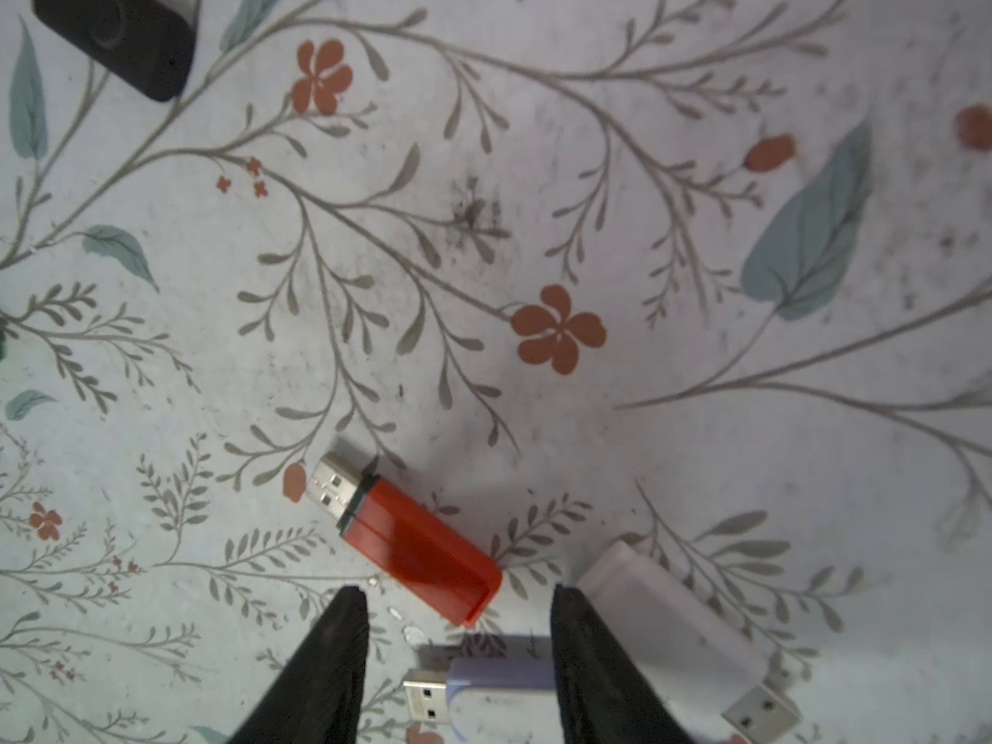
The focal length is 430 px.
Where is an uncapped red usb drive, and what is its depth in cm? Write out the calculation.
Position in the image: (414, 546)
Opposite edges: (318, 464), (486, 608)
Size in the image = sqrt((486 - 318)^2 + (608 - 464)^2) = 221 px
Actual size ≈ 5.3 cm
Depth = focal length * actual size / size in the image = 430 * 5.3 / 221 = 10.3 cm
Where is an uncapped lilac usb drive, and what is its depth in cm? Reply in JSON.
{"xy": [491, 674], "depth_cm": 10.6}
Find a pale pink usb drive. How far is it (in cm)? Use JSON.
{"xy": [678, 625], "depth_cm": 9.0}
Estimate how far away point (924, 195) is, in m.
0.075
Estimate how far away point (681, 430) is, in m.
0.091
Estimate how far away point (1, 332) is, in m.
0.135
